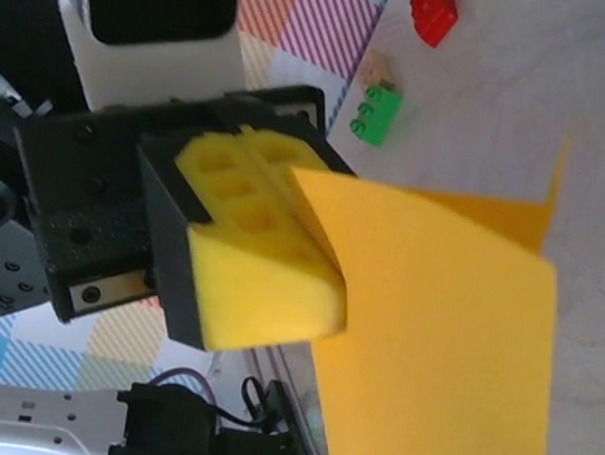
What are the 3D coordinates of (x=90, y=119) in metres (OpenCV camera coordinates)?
(-0.057, -0.029, 0.172)

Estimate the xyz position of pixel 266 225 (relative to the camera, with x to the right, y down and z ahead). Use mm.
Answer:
(-8, 0, 145)

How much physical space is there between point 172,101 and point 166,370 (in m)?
0.674

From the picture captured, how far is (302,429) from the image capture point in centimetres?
51.5

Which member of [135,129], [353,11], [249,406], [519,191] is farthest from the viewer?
[353,11]

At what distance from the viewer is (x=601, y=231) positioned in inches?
11.23

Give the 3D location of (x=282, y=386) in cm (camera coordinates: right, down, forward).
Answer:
(-1.9, 15.5, 58.3)

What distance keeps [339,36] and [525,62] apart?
0.352 meters

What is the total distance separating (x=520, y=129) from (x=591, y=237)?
0.104 metres

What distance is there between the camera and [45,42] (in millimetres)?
227

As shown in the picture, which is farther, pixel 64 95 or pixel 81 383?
pixel 81 383

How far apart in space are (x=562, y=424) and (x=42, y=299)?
24.7 cm

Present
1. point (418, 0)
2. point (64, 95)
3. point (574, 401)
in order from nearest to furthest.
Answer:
1. point (64, 95)
2. point (574, 401)
3. point (418, 0)

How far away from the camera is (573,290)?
290 millimetres

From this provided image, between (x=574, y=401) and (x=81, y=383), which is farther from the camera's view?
(x=81, y=383)

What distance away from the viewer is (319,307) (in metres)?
0.132

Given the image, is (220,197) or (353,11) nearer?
(220,197)

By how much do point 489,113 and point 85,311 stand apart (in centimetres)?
30.4

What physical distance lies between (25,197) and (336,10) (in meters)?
0.514

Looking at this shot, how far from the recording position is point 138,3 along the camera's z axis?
0.547ft

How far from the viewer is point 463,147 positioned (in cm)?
42.1

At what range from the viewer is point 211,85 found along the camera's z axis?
194 mm

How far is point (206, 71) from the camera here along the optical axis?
0.623 ft
